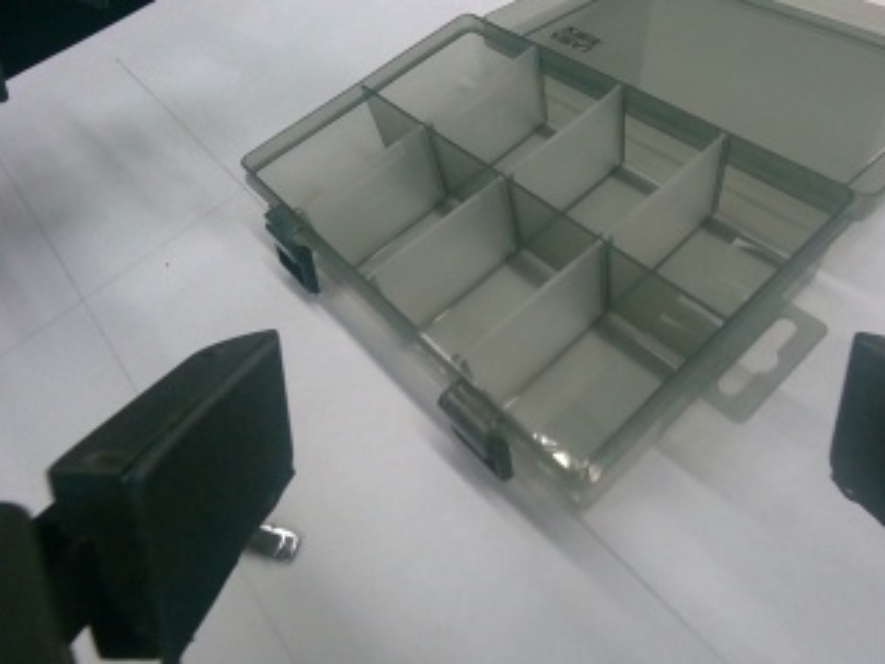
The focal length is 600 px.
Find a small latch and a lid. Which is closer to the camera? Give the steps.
Small latch: pixel (466, 405), depth ≈ 17.9 cm
Lid: pixel (842, 89), depth ≈ 27.2 cm
Comparison: 17.9 < 27.2
Closer: small latch
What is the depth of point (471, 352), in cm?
18.0
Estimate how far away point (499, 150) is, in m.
0.281
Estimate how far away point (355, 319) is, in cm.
25.0
